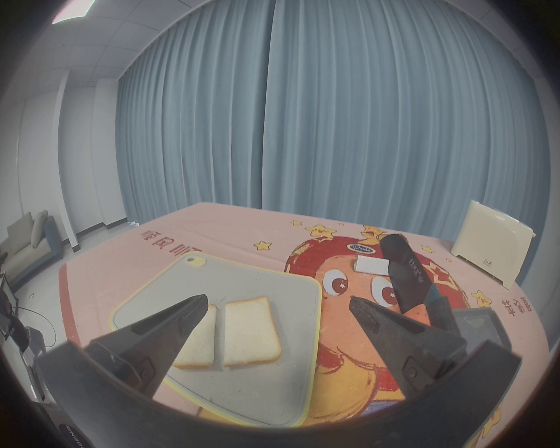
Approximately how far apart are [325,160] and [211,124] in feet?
2.941

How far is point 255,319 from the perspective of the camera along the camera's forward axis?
154 millimetres

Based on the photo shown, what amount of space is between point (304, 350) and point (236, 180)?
1.107 meters

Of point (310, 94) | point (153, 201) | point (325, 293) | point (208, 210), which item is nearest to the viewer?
point (325, 293)

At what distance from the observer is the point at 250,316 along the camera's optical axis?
0.156 metres

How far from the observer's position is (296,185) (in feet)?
3.104

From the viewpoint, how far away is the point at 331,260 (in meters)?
0.274

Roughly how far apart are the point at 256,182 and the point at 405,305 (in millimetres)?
1014

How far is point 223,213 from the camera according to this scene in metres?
0.498

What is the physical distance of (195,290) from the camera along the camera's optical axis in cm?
19.0

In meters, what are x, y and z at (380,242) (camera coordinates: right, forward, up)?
(0.204, 0.273, -0.037)

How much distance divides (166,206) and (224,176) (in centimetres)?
96.3

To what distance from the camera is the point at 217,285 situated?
0.203 m

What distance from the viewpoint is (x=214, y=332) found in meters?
0.135

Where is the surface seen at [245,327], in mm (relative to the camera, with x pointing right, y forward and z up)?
(-37, 144, -113)

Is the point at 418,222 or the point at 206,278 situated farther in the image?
the point at 418,222

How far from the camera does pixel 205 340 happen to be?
12.4 centimetres

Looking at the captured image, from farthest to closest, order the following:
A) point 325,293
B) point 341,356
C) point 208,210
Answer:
point 208,210 > point 325,293 > point 341,356

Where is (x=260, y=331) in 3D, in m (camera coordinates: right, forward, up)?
(-0.021, 0.141, -0.114)

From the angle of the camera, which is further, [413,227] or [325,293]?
[413,227]

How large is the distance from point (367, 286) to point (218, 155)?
1247 millimetres

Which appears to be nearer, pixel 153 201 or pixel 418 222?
pixel 418 222

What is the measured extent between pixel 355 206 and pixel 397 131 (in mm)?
512
